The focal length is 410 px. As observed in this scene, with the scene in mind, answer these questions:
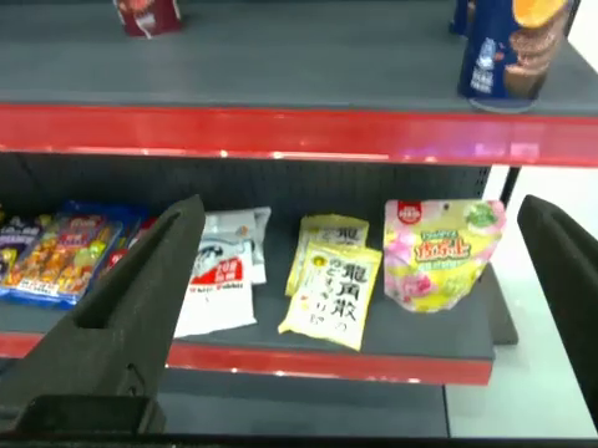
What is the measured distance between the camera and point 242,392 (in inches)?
40.06

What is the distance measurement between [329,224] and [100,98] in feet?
1.69

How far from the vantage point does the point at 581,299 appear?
8.9cm

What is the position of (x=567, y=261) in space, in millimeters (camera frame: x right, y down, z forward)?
(65, 9, 95)

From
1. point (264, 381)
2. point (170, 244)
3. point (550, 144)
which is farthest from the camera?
point (264, 381)

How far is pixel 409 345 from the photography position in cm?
62.8

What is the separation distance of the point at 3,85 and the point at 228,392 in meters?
0.83

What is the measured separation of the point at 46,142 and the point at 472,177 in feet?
2.13

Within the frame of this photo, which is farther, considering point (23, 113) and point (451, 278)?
point (451, 278)

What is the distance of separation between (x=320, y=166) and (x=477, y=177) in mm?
290

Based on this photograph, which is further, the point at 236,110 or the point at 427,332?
the point at 427,332

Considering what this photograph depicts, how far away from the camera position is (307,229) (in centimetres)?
80.3

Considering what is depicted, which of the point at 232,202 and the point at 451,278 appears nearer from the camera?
the point at 451,278

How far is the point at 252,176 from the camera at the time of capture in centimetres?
79.3

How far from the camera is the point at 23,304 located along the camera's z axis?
74.3 cm

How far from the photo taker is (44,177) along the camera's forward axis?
0.86 metres

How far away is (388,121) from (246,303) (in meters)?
0.45

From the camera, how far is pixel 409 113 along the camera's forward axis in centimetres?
32.3

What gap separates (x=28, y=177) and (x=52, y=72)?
0.54 metres

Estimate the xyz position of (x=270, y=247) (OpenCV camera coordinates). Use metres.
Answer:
(-0.050, 0.046, 0.789)

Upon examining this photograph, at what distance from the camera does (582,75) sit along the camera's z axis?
1.111ft

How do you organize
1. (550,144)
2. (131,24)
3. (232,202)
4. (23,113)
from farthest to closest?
1. (232,202)
2. (131,24)
3. (23,113)
4. (550,144)

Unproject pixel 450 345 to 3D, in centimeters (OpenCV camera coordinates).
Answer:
(23.8, 19.0, 62.2)
